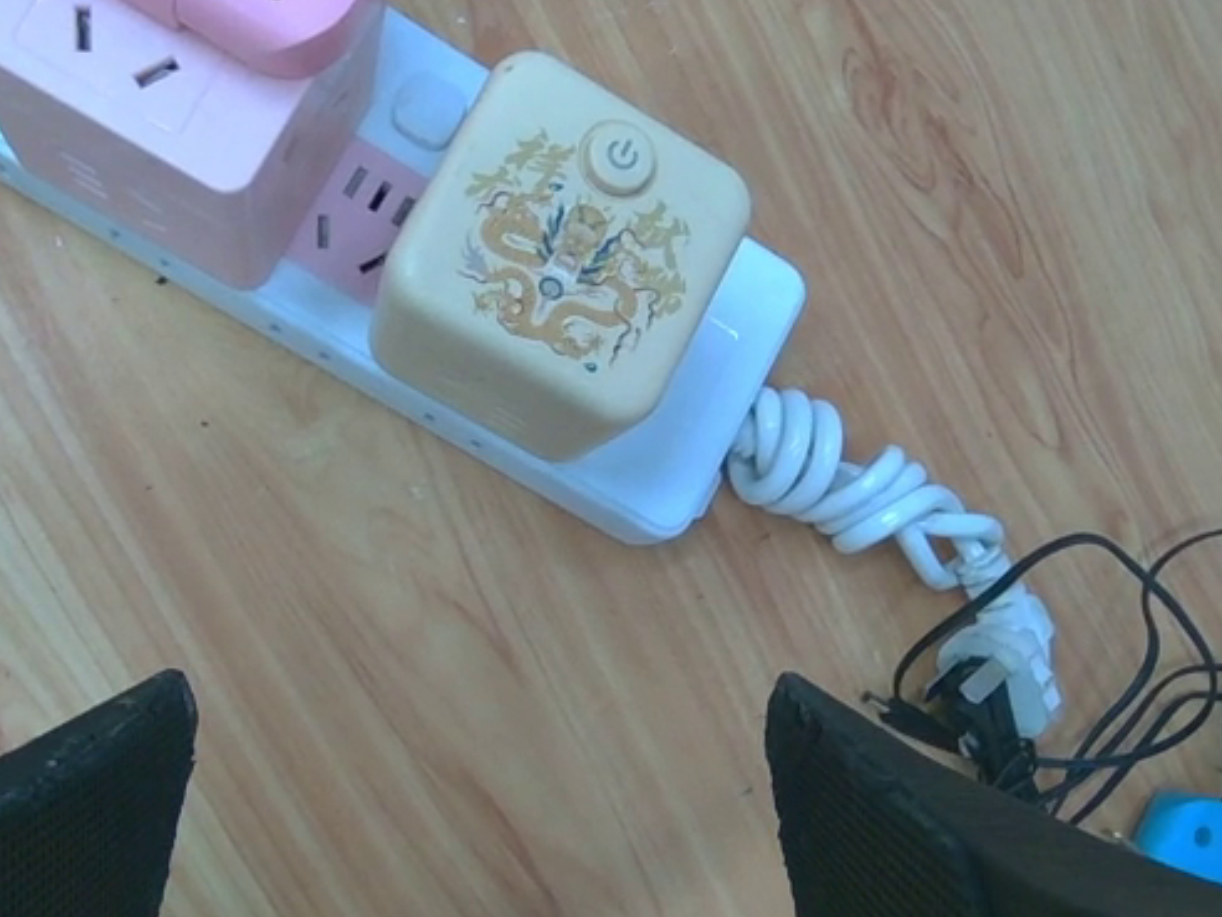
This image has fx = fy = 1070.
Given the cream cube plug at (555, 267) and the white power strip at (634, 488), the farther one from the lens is the white power strip.
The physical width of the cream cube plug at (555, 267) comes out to 5 cm.
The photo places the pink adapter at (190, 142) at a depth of 18 cm.
